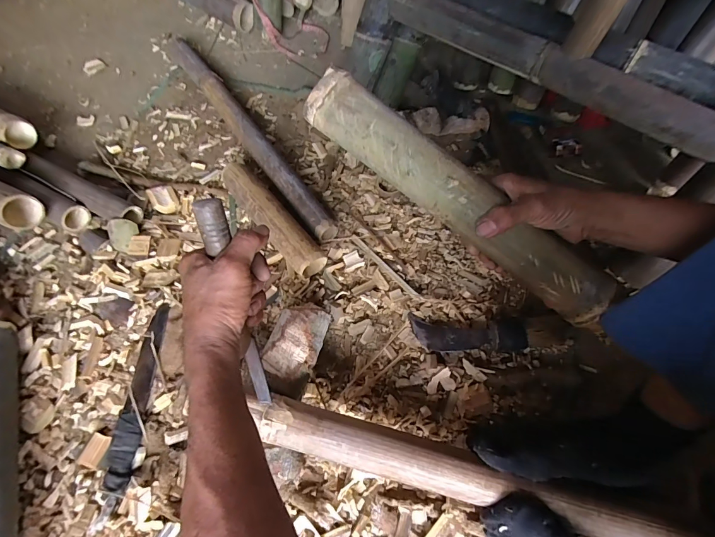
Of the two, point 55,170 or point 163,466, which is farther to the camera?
point 55,170

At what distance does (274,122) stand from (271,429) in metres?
0.639

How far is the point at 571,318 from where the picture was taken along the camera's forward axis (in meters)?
0.392

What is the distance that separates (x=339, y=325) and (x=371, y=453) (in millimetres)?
205

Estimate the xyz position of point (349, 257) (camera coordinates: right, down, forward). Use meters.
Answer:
(-0.015, -0.020, 0.626)

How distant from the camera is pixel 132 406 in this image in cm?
47.7

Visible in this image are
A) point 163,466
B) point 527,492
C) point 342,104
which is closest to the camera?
point 342,104

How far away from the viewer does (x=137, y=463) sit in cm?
46.0

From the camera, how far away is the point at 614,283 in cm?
37.3

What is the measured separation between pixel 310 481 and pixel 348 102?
469 mm

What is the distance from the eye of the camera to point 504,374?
539mm

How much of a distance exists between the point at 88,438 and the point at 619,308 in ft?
2.131

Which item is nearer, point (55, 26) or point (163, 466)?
point (163, 466)

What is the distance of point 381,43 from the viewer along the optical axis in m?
0.673

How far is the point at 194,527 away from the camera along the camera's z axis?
0.208 meters

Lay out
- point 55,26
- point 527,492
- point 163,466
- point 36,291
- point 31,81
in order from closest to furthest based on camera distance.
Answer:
point 527,492 → point 163,466 → point 36,291 → point 31,81 → point 55,26

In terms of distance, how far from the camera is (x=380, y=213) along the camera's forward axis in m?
0.676

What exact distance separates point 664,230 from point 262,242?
403 millimetres

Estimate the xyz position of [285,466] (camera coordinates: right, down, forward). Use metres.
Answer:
(-0.089, 0.245, 0.436)

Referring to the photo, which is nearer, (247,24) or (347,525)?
(347,525)

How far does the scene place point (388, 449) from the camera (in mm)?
413

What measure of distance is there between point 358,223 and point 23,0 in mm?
1109

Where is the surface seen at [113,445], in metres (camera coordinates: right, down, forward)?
(-0.316, 0.229, 0.455)
